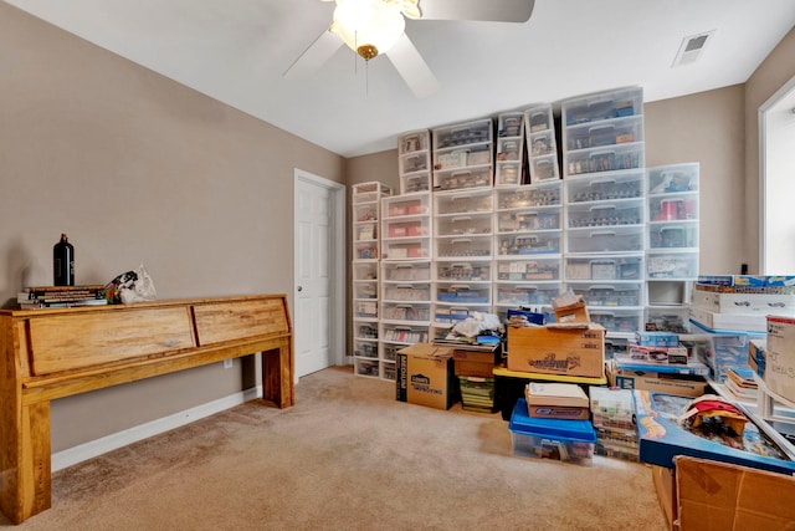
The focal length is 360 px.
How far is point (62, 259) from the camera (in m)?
1.98
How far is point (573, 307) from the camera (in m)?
2.51
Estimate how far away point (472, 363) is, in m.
2.85
